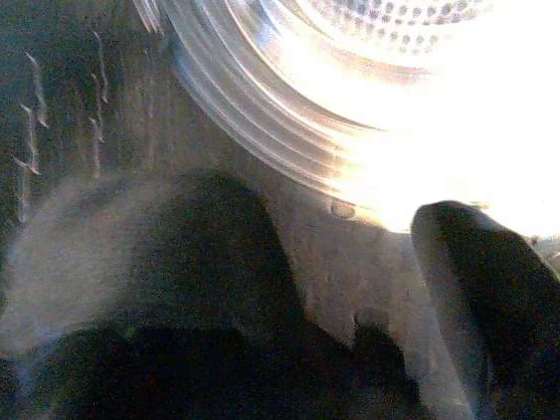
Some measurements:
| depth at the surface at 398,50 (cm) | 39.5 |
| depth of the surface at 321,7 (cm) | 40.3 |
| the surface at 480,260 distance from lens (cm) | 6.9 |
